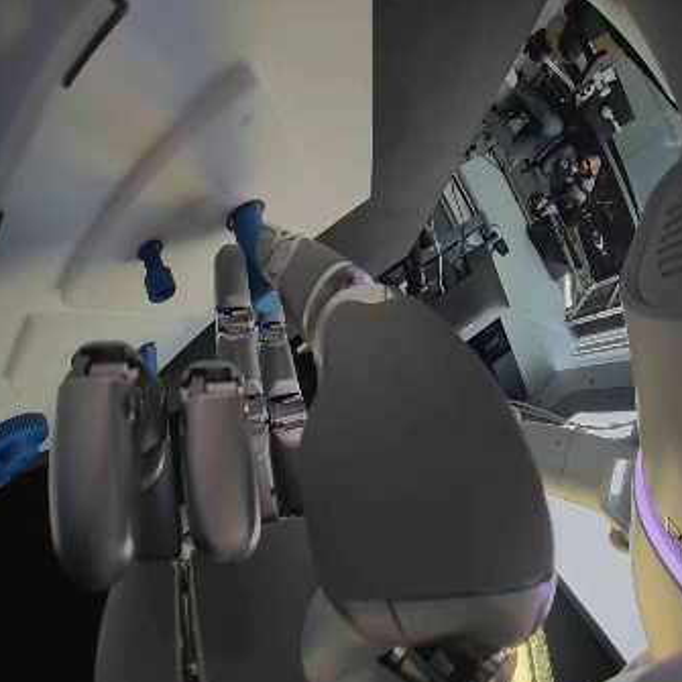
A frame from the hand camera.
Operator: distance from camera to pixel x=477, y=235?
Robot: 148.8 cm
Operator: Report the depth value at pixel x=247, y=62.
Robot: 6.8 cm
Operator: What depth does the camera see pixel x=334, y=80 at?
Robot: 9.6 cm
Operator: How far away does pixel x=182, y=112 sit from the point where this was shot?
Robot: 6.7 cm
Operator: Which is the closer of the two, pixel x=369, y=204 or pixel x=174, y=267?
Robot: Pixel x=174, y=267
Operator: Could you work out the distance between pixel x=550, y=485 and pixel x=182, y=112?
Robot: 51.3 cm
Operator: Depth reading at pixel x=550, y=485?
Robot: 33.0 cm
